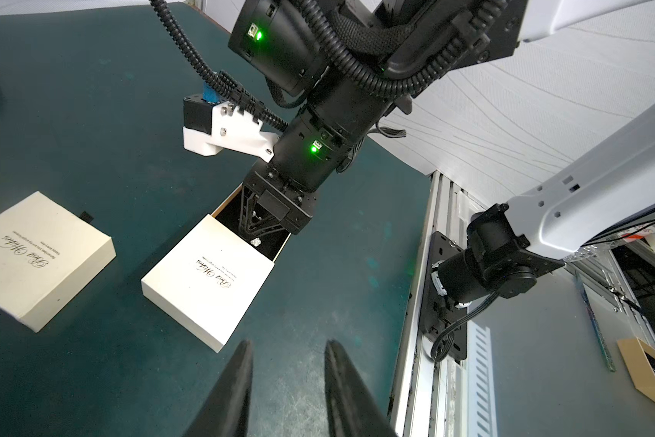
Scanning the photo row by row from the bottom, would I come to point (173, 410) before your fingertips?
yes
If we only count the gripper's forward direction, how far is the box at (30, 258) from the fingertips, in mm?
102mm
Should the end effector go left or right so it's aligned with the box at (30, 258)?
left
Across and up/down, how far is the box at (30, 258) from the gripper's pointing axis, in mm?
205mm left and 35mm down
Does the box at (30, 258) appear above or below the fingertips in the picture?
above
